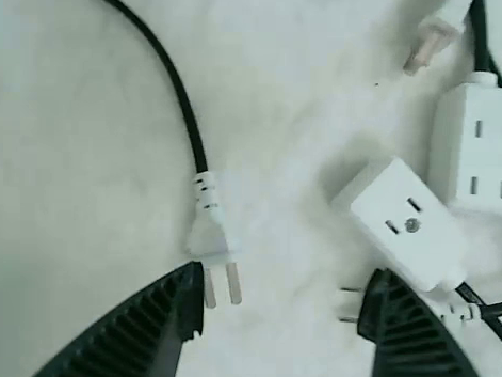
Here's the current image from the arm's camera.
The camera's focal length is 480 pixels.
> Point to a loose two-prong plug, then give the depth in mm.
column 209, row 244, 194 millimeters
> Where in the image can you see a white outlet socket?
column 403, row 223
